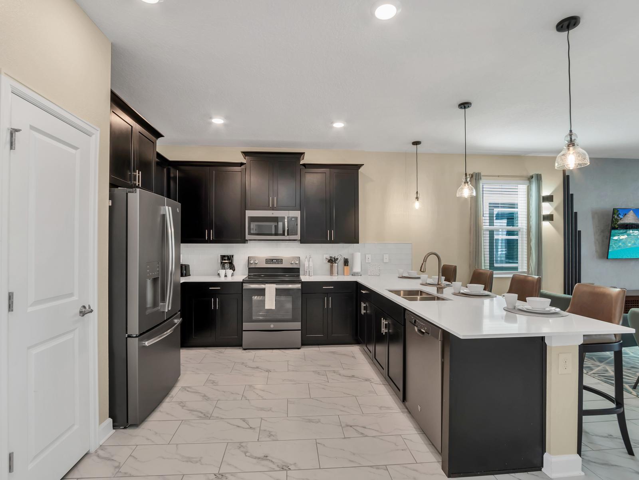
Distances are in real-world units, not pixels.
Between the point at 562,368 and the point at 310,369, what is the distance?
2.41 meters

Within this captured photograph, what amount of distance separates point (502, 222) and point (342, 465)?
4.77 meters

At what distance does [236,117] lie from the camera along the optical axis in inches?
154

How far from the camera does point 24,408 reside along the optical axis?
166 centimetres

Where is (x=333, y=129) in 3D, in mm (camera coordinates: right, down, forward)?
(175, -1394, 4316)

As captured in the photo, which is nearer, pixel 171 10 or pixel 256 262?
pixel 171 10

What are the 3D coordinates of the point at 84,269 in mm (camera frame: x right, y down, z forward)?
(-1473, 184, 2139)

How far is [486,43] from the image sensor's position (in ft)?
7.93

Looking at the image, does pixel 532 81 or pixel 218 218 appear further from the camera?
pixel 218 218

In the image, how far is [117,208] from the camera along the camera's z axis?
8.11 ft

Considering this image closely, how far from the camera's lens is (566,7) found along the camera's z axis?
6.66ft

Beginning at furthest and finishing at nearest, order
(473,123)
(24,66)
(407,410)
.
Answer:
(473,123), (407,410), (24,66)

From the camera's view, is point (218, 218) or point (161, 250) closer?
point (161, 250)

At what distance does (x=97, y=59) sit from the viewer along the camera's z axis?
2.28 metres

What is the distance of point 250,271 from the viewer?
5.00 metres

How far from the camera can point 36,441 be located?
5.67ft

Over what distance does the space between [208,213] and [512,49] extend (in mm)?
3901

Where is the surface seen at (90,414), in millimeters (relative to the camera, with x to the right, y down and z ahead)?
(-1479, 1121, 2197)

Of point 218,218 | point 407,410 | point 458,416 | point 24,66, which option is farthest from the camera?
point 218,218

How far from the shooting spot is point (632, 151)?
206 inches

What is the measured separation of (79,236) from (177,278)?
1.24 meters

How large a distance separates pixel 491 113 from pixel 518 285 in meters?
1.89

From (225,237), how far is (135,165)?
2.08 metres
